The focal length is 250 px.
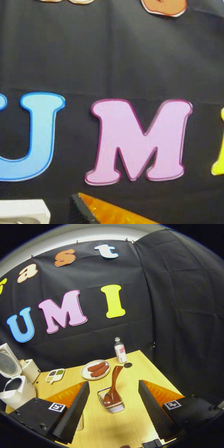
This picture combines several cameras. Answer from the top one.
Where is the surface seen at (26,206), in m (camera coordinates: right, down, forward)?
(-0.118, 0.171, 0.347)

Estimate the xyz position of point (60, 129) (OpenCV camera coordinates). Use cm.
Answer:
(-15.1, 6.0, 72.0)

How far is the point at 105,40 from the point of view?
2.500 feet

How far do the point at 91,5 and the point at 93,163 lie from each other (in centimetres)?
56.8

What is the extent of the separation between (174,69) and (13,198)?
0.70m

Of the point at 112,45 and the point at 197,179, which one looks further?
the point at 197,179

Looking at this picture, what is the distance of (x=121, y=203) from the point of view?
784 mm

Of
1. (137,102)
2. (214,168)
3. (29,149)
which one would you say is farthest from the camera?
(214,168)

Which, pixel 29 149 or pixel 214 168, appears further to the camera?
pixel 214 168

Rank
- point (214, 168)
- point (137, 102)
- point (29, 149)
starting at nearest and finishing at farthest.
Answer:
1. point (29, 149)
2. point (137, 102)
3. point (214, 168)

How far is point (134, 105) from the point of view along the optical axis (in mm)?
790

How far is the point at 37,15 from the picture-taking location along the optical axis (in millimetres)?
696

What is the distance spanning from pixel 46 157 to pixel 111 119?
234 mm

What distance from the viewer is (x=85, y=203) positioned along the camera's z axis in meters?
0.14

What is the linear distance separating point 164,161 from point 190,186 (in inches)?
7.10

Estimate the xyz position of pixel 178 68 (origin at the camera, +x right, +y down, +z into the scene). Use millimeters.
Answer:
(242, -158, 842)

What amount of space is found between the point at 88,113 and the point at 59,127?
10.0 centimetres

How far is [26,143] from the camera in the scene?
2.255 feet

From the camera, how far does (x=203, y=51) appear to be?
877mm

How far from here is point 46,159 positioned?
706mm

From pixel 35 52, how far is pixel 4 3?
0.21 metres

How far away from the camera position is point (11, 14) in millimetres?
667

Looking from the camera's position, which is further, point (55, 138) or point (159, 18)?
point (159, 18)
